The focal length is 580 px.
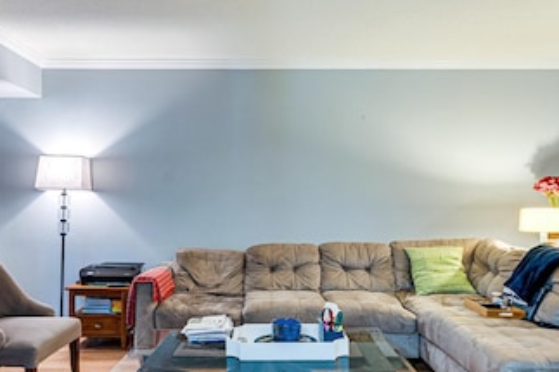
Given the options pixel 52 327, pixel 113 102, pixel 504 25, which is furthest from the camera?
pixel 113 102

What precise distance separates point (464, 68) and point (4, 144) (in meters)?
4.14

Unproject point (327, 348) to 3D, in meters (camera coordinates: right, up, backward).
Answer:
(0.22, -0.76, -2.69)

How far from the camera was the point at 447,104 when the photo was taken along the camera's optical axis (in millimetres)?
5200

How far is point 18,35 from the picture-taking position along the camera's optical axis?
433 cm

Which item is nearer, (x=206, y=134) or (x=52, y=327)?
(x=52, y=327)

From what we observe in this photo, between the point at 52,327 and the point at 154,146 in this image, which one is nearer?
the point at 52,327

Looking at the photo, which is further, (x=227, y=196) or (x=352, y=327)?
(x=227, y=196)

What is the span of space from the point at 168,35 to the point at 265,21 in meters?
0.81

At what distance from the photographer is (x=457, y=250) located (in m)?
4.69

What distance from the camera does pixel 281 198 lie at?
16.8 feet

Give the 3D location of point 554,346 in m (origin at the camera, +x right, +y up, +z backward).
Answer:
(1.35, -0.80, -2.89)

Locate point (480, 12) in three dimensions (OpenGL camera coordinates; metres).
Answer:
(1.30, 1.12, -3.84)

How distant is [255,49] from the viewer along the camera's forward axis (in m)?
4.75

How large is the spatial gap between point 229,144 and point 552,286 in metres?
2.80

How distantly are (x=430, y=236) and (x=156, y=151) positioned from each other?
253 centimetres

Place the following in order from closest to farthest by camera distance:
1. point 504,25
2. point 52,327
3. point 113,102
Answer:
point 52,327, point 504,25, point 113,102

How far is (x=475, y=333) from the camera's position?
3.19 meters

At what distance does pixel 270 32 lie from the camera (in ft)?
13.9

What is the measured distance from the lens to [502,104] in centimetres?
522

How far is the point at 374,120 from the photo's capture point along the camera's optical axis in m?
5.17

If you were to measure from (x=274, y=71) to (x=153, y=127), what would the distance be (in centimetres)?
118

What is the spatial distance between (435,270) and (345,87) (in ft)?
5.82
